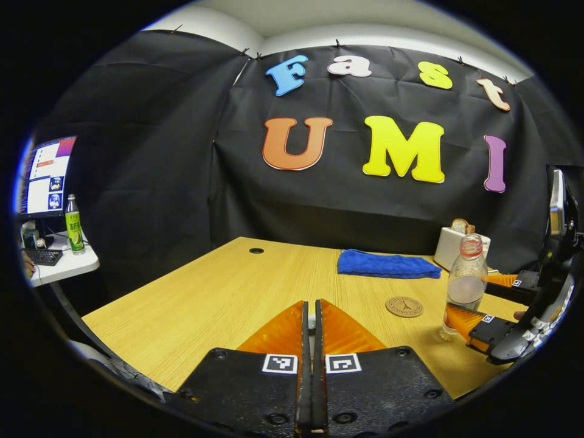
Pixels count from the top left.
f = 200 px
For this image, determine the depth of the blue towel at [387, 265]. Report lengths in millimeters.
Approx. 513 millimeters.
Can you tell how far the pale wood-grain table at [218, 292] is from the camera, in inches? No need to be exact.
Approx. 14 inches.
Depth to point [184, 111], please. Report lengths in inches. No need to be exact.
Approx. 24 inches.
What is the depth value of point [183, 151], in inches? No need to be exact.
Approx. 27 inches.
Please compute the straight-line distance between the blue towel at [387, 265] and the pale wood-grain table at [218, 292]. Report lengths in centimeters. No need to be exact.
Approx. 47 centimeters.
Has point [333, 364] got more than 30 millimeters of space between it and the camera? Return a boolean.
True
